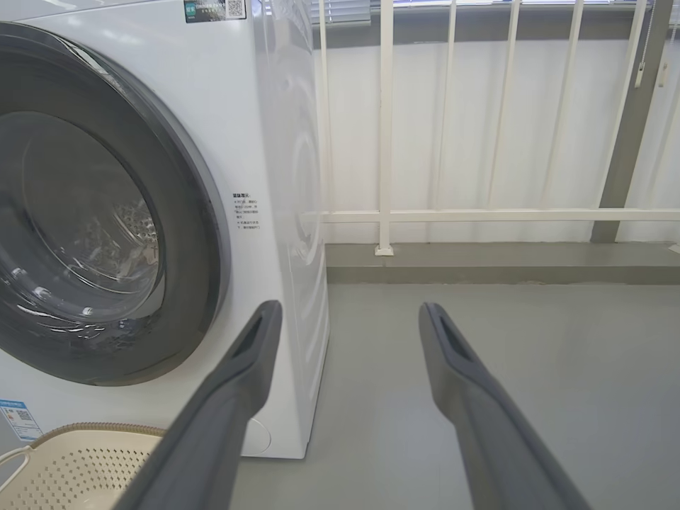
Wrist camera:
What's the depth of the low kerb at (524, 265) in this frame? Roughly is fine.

Around 110cm.

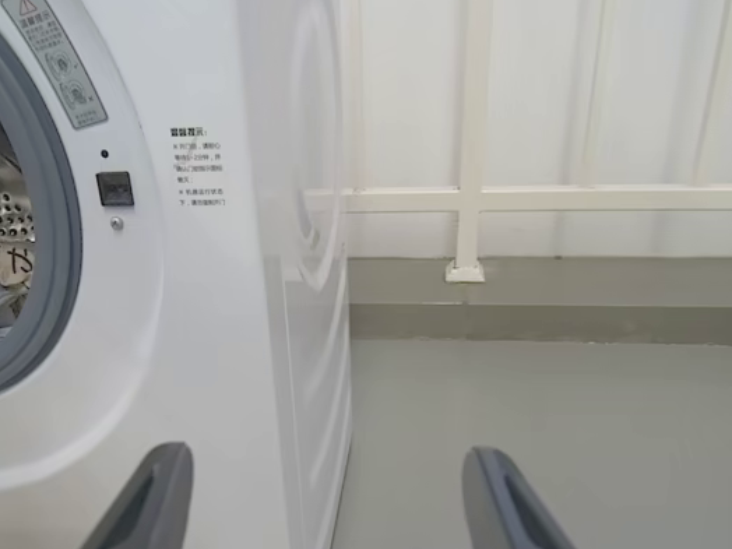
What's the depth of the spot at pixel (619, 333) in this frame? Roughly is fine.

Around 111cm.

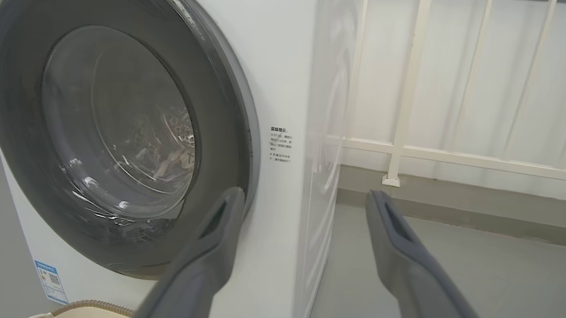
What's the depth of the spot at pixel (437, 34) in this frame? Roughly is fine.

Around 98cm.

